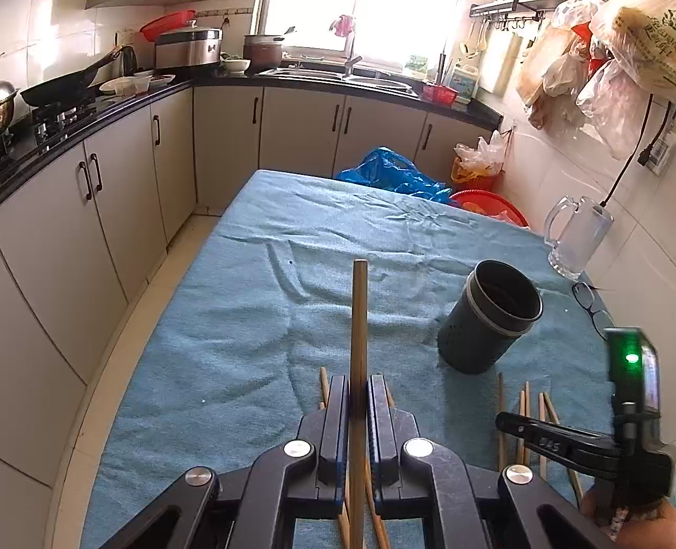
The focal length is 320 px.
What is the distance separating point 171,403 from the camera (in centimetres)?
23.8

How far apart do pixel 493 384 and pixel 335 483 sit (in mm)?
304

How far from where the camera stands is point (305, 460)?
0.236ft

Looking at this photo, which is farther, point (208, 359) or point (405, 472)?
point (208, 359)

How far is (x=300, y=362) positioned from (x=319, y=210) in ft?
0.928

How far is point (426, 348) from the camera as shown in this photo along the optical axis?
0.336 metres

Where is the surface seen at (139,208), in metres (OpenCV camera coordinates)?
(-0.785, -0.273, 1.084)

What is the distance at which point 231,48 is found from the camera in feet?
4.895

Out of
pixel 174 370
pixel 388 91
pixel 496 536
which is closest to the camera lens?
pixel 496 536

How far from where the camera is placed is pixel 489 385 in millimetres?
308

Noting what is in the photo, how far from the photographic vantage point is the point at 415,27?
57.25 inches

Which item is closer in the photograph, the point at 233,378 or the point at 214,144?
the point at 233,378

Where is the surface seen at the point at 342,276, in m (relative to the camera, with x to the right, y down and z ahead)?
(0.006, 0.002, 0.401)

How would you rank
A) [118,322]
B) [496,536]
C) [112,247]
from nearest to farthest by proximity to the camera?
1. [496,536]
2. [112,247]
3. [118,322]

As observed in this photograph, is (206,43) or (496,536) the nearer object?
(496,536)

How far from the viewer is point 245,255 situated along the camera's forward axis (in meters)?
0.401

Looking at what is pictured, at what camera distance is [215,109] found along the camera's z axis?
4.291 ft

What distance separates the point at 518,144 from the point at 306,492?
1383 millimetres

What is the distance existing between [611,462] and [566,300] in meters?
0.409

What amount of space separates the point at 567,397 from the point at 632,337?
0.215 metres

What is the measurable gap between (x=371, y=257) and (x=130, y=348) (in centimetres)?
106.8

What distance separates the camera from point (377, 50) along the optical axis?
1575 mm

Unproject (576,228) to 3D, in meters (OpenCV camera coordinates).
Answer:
(0.438, -0.097, 0.473)
